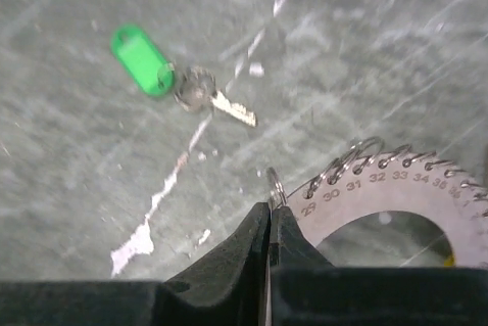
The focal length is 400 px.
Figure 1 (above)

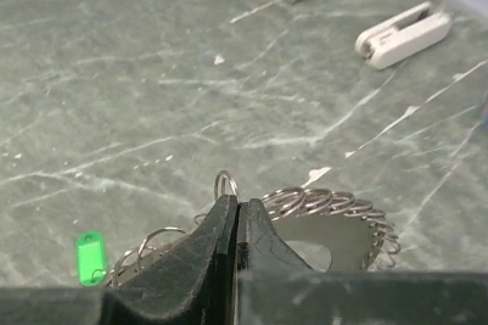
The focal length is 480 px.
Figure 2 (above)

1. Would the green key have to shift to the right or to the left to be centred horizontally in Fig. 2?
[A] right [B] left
A
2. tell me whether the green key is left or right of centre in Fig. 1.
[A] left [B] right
A
